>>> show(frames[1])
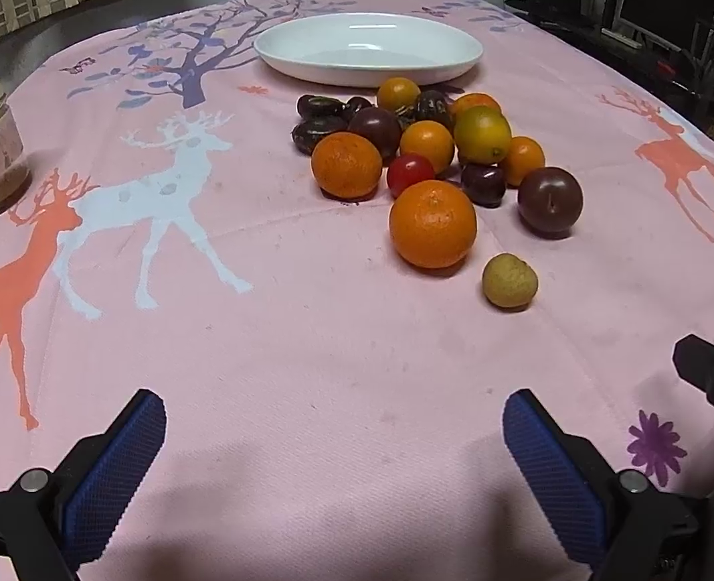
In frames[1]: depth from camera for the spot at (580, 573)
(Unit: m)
Approximately 0.106 metres
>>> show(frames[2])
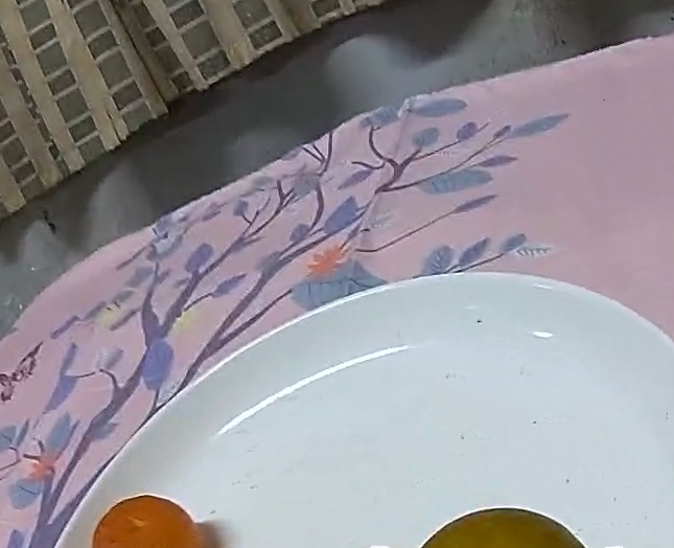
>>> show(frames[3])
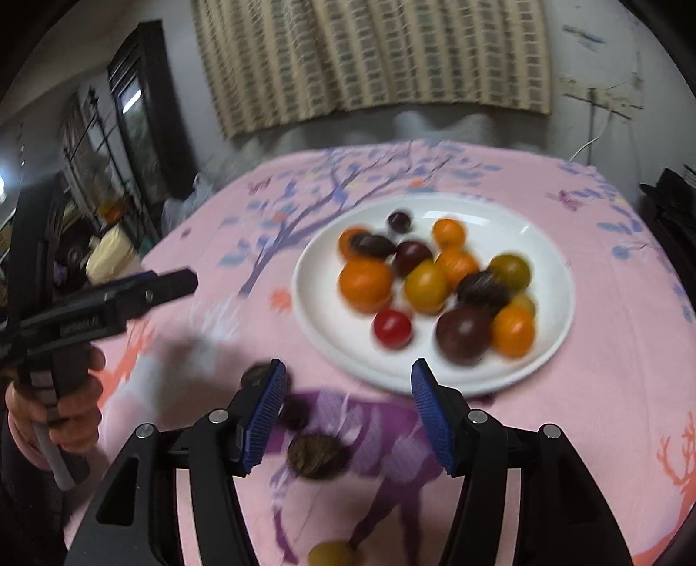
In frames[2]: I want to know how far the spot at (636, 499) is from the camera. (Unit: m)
Approximately 0.153 metres
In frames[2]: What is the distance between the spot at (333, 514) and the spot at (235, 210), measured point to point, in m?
Approximately 0.386 metres
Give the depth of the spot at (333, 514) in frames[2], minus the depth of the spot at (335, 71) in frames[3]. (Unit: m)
-0.446 metres
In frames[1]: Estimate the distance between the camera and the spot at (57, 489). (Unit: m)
Approximately 0.059 metres
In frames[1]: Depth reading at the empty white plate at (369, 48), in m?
Approximately 0.440 metres
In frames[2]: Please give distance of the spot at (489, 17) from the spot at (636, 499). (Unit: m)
Approximately 0.881 metres
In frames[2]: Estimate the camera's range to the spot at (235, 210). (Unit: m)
Approximately 0.564 metres
